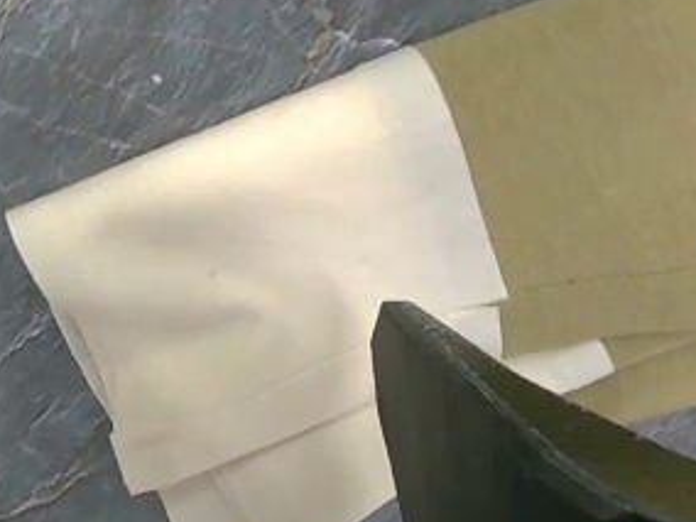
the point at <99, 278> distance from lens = 15.4cm
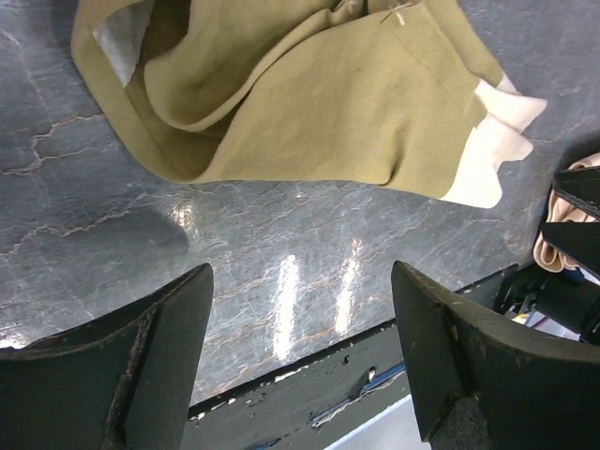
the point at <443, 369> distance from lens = 9.5cm
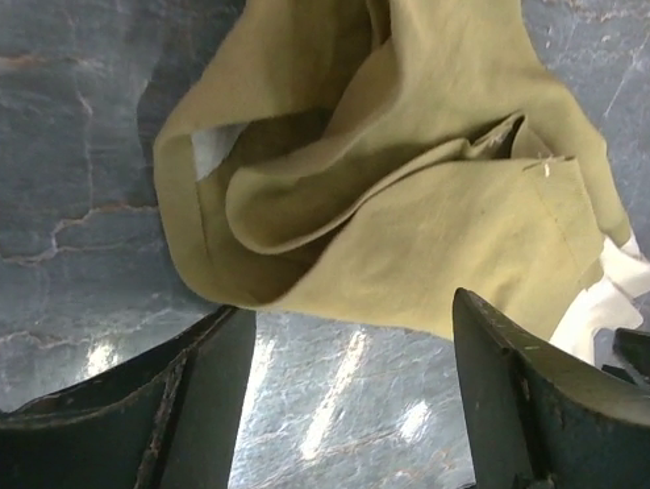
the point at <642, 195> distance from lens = 24.1cm
